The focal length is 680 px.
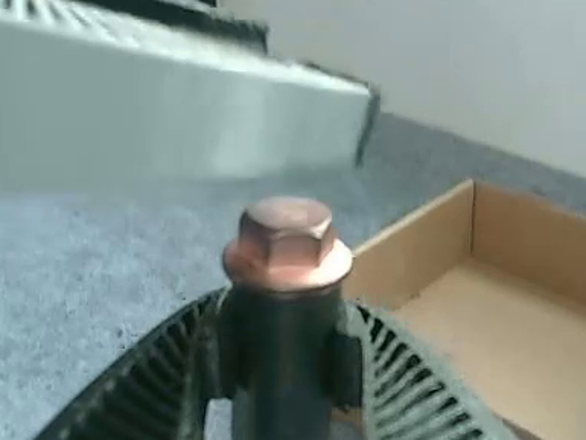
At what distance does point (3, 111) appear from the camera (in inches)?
2.95

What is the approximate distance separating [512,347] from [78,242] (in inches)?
10.57

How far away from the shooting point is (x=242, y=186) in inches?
19.91

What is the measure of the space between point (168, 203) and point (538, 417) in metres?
0.287

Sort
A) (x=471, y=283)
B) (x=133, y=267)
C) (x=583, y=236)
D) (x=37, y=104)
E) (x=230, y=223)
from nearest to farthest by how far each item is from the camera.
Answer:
(x=37, y=104), (x=583, y=236), (x=471, y=283), (x=133, y=267), (x=230, y=223)

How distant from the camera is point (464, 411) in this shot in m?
0.092

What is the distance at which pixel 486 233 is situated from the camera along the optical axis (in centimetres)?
39.5

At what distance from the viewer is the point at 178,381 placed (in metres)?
0.102

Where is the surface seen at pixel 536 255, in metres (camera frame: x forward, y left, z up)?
(0.377, -0.135, -0.019)

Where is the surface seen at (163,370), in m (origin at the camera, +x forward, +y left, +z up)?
(0.103, 0.019, -0.022)

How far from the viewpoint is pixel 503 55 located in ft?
1.691

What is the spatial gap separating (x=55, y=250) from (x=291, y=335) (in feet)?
1.165

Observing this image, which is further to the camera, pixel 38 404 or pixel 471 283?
pixel 471 283

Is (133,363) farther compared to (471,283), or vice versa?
(471,283)

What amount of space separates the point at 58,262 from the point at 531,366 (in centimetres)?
27.4

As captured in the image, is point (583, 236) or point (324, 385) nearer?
point (324, 385)

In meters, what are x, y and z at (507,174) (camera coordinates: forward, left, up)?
(0.508, -0.161, 0.034)

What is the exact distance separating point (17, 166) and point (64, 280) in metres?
0.344

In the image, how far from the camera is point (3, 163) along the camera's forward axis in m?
0.077

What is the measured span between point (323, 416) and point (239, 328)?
22 millimetres

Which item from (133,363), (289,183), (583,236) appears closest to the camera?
(133,363)

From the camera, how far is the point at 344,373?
11.5 cm

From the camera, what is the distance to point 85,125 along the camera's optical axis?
8.2 cm
